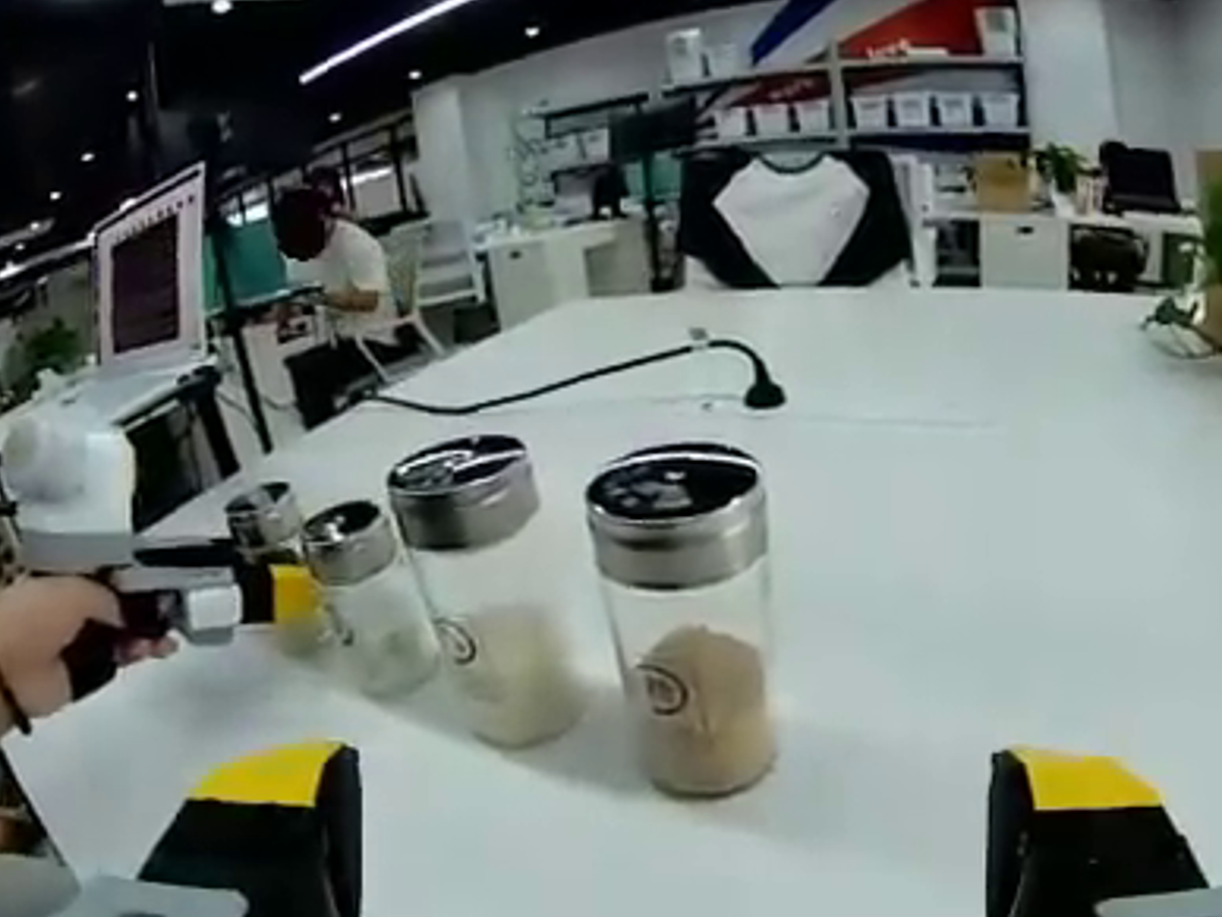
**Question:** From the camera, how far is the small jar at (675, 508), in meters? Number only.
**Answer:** 0.180

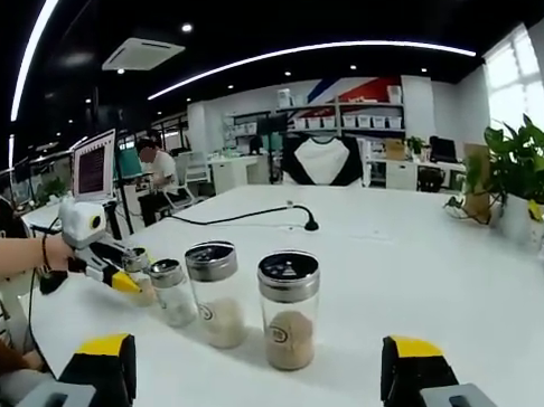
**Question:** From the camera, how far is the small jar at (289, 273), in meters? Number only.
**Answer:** 0.186

